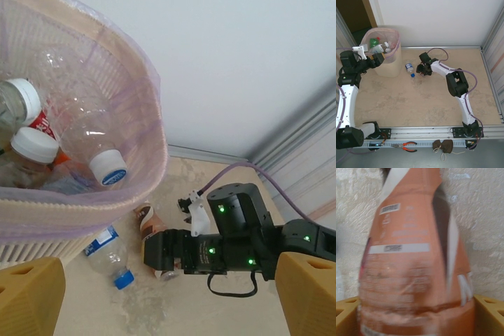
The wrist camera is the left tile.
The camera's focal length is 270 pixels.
Distance from the fingertips to the translucent pink bag at (144, 105): 20 centimetres.
